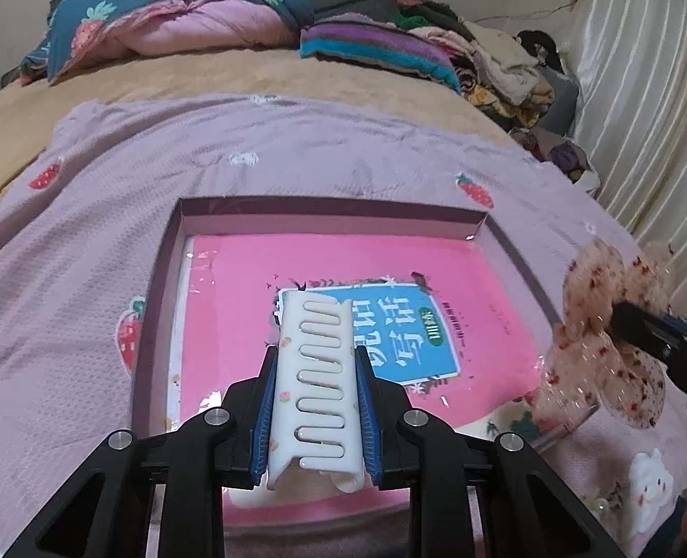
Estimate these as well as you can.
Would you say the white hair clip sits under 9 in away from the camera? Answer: yes
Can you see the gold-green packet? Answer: no
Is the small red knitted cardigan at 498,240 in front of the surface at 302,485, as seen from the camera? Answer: not in view
